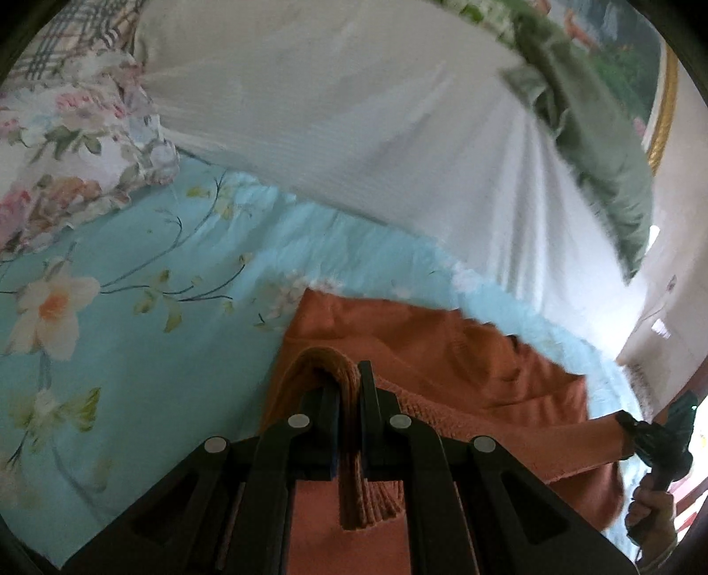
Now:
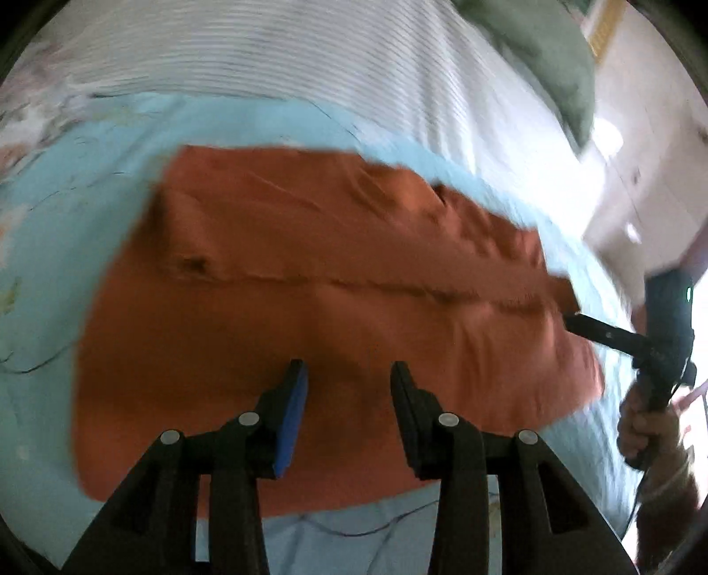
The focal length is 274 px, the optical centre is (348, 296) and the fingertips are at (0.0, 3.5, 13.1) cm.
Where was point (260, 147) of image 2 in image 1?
[369, 297]
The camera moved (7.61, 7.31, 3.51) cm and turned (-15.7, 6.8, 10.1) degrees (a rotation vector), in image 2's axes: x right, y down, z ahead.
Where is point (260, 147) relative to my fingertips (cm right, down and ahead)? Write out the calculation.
Match in image 1: (369, 297)
Lens distortion: too large to triangulate
Estimated depth: about 22.6 cm
Right of the camera: about -8.5 cm
Down from the camera: about -14.4 cm
Offset = (right, down, depth) - fingertips = (-8.5, -14.4, 22.6) - (0.0, 3.5, 13.1) = (-8.5, -17.9, 9.5) cm
Would closing now pinch that exact spot? no
